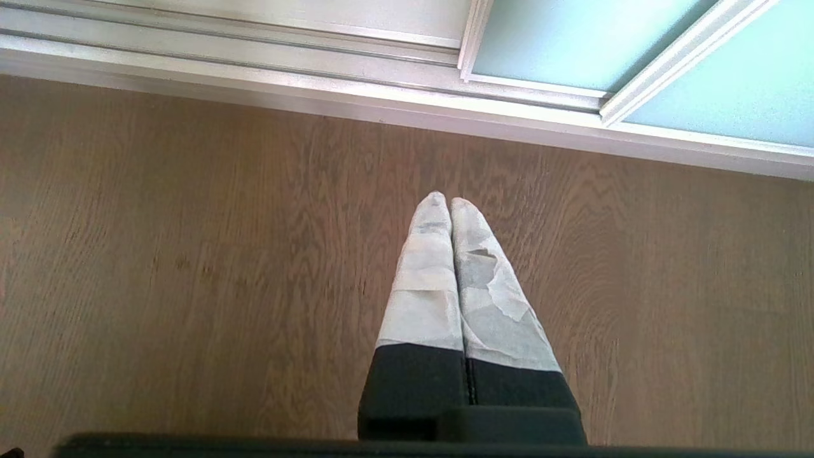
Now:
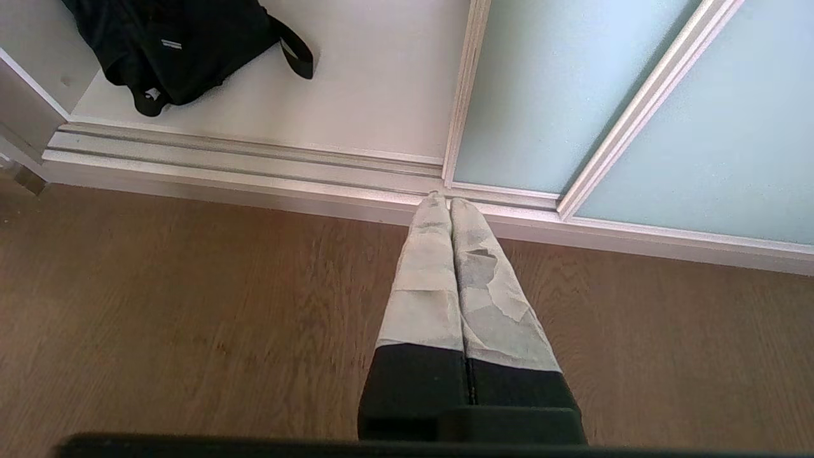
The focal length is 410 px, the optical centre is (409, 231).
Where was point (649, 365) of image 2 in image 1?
[678, 292]
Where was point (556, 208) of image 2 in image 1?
[599, 110]
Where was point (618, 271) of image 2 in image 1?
[661, 185]
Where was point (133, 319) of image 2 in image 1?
[106, 239]
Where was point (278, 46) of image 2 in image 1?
out of view
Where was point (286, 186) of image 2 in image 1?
[261, 78]
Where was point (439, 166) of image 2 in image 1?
[454, 51]
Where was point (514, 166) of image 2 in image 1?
[555, 57]
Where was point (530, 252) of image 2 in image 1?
[558, 160]
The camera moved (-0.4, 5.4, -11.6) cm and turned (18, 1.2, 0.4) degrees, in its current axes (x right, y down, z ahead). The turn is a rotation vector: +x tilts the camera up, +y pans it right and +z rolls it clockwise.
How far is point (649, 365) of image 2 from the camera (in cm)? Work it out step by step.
Same point in image 1: (678, 292)
Lens distortion: small
With the camera's turn undone = (678, 292) rotated by (-18, -1.2, -0.4) degrees = (694, 431)
Shift in y = 431 - 365 = 66 px
Pixels from centre = 431 - 231 = 200 px
Depth = (focal length * move down - pixels from centre * move ahead) / shift = (410 * 5.4 - 200 * (-11.6)) / 66 = (2214 - (-2320)) / 66 = 4534 / 66 = 68.7 cm
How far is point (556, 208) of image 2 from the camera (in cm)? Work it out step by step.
Same point in image 1: (599, 110)
Lens distortion: small
With the camera's turn undone = (599, 110) rotated by (-18, -1.2, -0.4) degrees = (581, 241)
Shift in y = 241 - 208 = 33 px
Pixels from centre = 241 - 231 = 10 px
Depth = (focal length * move down - pixels from centre * move ahead) / shift = (410 * 5.4 - 10 * (-11.6)) / 33 = (2214 - (-116)) / 33 = 2330 / 33 = 70.6 cm
